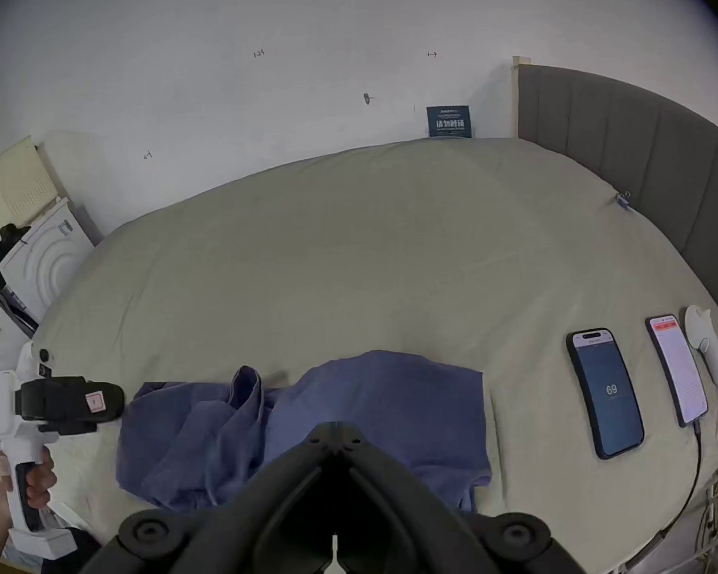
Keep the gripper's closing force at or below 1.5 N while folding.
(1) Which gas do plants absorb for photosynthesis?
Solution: Carbon dioxide
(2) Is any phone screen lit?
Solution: Yes, the phone screens are lit.
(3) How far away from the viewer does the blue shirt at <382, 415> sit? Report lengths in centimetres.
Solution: 19.3 cm
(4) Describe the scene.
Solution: A crumpled blue-purple cloth lies on a wide surface with a greyish-beige cover, with two phones to the right. A hand holds a white and black gripper device at the left, and another dark gripper shows at the bottom. A plain pale wall and a grey padded headboard are behind.
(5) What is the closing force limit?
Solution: The closing force limit is 1.5 N.
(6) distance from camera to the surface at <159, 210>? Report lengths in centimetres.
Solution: 100.9 cm
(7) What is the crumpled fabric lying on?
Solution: A bed-like surface with a pale cover
